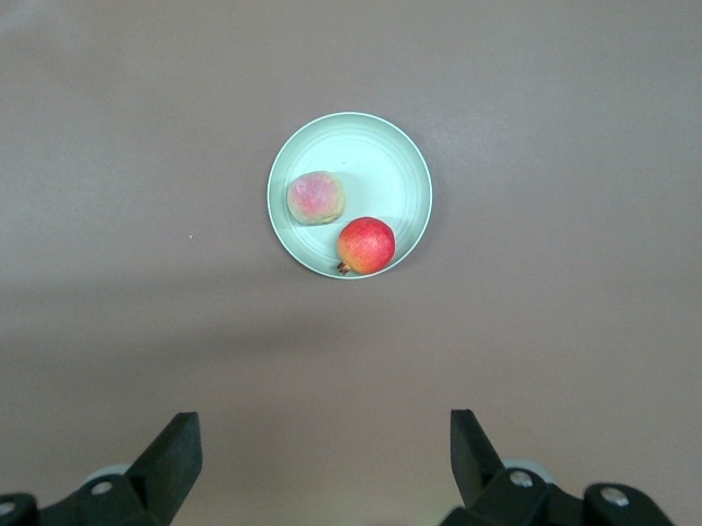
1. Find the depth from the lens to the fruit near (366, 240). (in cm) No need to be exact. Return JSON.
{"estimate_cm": 54}
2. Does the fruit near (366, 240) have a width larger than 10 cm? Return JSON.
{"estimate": false}
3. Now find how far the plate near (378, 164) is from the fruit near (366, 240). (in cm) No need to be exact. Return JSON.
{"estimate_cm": 12}
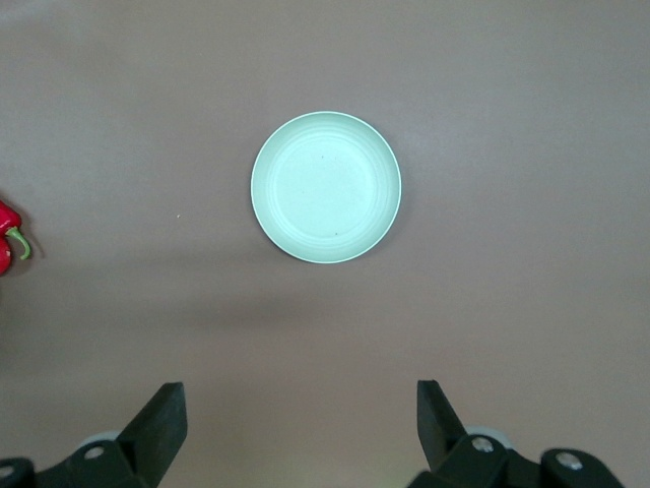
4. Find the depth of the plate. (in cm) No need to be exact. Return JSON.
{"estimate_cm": 60}
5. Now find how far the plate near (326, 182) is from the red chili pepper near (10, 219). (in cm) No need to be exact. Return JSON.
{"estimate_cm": 49}
